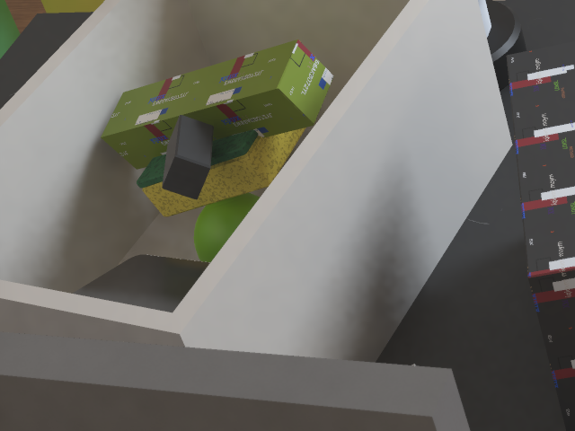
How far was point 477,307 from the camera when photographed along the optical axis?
106.6 centimetres

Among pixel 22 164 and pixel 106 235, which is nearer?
pixel 22 164

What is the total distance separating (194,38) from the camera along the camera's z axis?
4.118 ft

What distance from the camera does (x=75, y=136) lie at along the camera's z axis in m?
1.149

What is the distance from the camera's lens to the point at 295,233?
37.38 inches

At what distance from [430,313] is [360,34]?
22.7cm

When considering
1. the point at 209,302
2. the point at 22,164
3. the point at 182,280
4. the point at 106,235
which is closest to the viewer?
the point at 209,302

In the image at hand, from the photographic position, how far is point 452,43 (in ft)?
3.577

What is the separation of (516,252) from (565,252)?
23.7cm

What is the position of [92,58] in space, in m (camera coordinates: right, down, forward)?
(-0.141, -0.113, 1.154)

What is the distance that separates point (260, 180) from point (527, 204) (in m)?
0.242

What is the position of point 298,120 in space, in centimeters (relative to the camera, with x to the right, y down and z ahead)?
(0.7, -6.3, 105.9)

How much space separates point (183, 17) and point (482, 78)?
0.249 m

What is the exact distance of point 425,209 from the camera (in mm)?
1086

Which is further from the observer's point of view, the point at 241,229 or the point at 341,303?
the point at 341,303

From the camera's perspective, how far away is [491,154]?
116.4 centimetres

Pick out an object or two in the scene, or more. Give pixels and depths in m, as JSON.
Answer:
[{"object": "block", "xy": [188, 157], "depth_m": 1.041}]

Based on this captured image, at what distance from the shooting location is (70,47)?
1.140m
